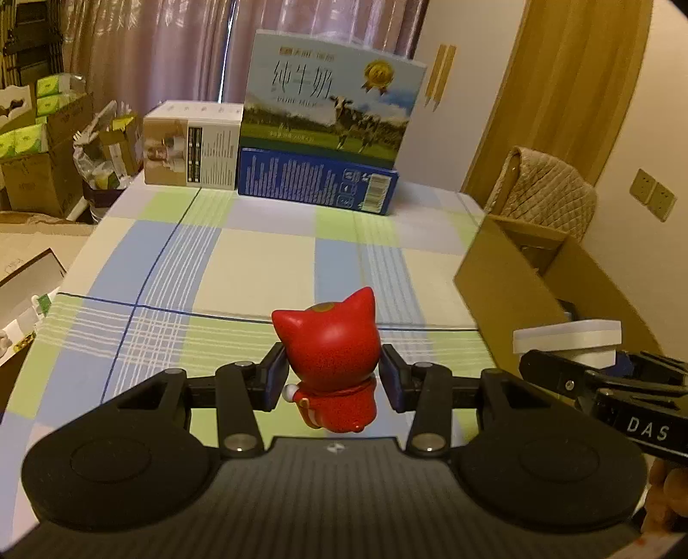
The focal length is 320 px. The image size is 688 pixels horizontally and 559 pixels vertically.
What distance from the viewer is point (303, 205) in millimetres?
551

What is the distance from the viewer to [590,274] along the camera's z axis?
0.40m

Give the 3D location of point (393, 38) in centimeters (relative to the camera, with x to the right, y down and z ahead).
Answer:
(25.3, -100.9, 109.6)

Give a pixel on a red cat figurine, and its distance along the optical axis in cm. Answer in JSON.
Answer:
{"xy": [329, 361], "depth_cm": 12.3}

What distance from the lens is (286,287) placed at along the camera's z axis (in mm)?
397

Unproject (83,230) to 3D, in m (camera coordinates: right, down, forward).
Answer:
(-0.762, -0.126, 0.746)

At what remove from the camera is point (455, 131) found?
822mm

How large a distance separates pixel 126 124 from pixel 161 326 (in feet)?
2.90

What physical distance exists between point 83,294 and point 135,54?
1431mm

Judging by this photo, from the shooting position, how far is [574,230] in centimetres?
79.1

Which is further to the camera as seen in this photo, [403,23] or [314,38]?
[403,23]

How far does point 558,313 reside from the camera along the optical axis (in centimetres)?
27.0

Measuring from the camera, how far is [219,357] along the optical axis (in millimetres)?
300

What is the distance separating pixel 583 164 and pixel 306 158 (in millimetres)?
840

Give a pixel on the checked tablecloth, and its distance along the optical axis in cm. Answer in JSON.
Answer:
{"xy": [215, 267], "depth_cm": 39.4}

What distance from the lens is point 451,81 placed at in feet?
2.75

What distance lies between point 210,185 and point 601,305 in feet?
2.26

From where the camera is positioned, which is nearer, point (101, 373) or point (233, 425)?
point (233, 425)

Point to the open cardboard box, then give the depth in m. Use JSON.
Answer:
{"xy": [529, 275], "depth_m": 0.316}

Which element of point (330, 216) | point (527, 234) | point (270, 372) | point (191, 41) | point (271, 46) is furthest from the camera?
point (191, 41)
